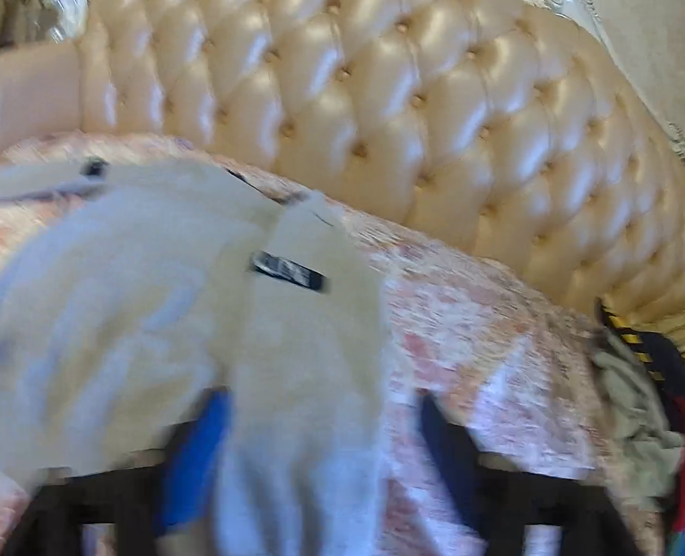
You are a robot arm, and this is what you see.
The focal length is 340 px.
can see the sleeve = yes
